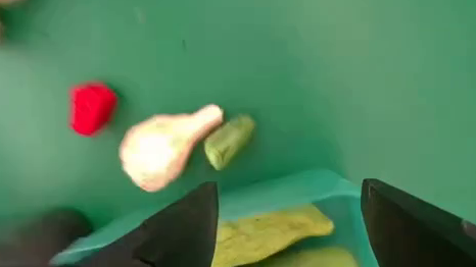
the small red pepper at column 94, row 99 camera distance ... 0.213 metres
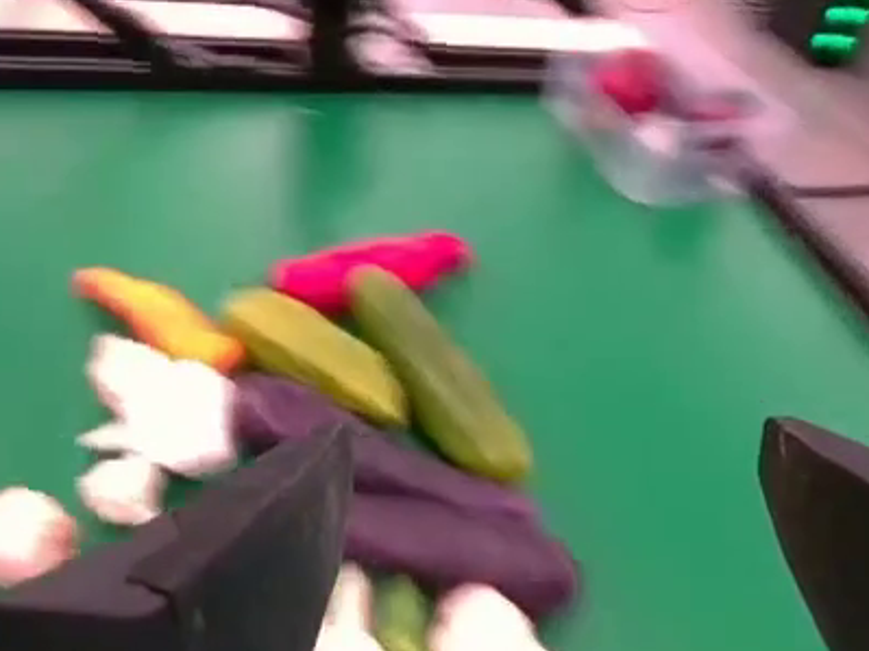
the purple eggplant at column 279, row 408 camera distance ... 0.361 metres
